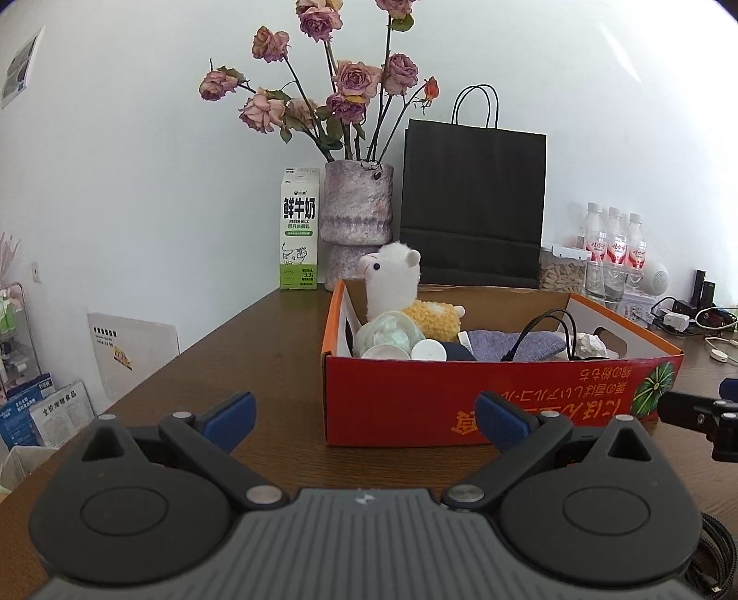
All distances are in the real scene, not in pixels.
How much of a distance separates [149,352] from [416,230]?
2.696ft

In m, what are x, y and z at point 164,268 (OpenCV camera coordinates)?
(-0.526, -0.105, 0.786)

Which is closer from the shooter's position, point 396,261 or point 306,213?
point 396,261

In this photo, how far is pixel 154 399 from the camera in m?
0.257

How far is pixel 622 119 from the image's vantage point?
0.535 meters

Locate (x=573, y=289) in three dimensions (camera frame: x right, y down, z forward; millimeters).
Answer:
(389, -37, 564)

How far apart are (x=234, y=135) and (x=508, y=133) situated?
0.578 m

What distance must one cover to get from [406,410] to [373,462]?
0.042 metres

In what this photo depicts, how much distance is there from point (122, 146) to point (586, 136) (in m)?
1.170

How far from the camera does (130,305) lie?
0.835m

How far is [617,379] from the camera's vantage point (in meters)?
0.214

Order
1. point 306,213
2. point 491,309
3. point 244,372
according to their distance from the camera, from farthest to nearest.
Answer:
point 306,213 > point 491,309 > point 244,372

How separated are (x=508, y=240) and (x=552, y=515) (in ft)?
1.875

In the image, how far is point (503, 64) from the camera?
552 millimetres

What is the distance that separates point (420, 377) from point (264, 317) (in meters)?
0.339

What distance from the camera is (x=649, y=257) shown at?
2.000 feet

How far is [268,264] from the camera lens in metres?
0.743

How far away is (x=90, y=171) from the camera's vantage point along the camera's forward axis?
0.737 meters

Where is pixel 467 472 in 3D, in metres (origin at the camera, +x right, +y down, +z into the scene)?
(0.067, 0.108, 0.202)

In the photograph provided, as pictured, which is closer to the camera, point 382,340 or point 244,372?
point 382,340

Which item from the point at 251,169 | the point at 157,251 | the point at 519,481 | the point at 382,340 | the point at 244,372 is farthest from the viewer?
the point at 157,251

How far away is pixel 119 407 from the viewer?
235mm

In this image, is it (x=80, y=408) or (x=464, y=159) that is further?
(x=80, y=408)
